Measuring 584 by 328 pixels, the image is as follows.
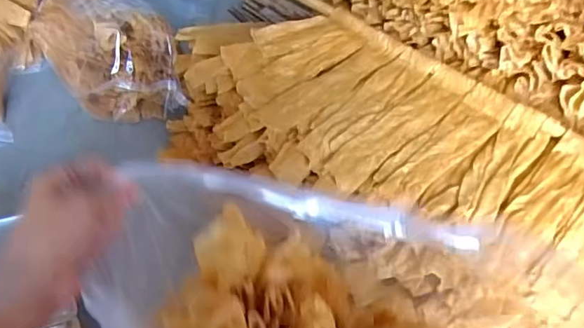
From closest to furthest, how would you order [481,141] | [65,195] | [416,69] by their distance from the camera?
[65,195]
[481,141]
[416,69]

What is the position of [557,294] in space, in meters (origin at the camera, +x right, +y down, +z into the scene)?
(0.377, 0.199, 0.845)

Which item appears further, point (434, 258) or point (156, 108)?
point (156, 108)

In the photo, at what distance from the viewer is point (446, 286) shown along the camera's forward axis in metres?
0.844

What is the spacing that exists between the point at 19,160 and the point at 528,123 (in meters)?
1.016

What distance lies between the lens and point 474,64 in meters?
1.135

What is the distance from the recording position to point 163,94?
1.209 m

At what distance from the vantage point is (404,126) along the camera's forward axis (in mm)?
971

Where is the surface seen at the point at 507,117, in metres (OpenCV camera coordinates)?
(0.356, -0.074, 1.003)

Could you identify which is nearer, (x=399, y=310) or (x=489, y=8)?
(x=399, y=310)

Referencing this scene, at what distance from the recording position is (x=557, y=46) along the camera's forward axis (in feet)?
3.400

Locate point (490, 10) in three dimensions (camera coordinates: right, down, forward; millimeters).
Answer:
(345, -276, 1081)

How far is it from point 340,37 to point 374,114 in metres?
0.211

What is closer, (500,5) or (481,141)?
(481,141)

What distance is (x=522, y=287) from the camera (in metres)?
0.844

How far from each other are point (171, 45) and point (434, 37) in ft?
1.837

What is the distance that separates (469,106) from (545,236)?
0.264m

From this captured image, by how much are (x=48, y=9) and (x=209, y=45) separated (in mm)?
482

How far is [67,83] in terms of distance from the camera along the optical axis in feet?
3.615

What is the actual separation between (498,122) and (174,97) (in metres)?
0.675

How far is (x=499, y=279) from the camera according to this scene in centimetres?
84.4

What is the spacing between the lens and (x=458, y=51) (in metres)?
1.151

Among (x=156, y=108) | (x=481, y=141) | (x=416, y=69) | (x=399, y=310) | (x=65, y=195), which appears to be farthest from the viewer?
(x=156, y=108)
